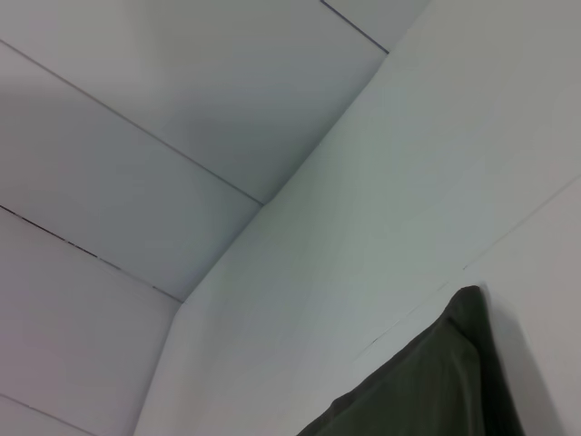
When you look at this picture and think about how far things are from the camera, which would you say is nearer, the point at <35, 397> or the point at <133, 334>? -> the point at <35, 397>
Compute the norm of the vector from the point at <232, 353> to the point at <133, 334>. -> 48.8 cm
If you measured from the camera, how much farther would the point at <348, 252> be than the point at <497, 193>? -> 19.3 cm
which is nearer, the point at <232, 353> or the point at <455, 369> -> the point at <455, 369>
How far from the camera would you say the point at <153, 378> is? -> 118.0 cm
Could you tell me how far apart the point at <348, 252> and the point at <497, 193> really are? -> 22.7 cm
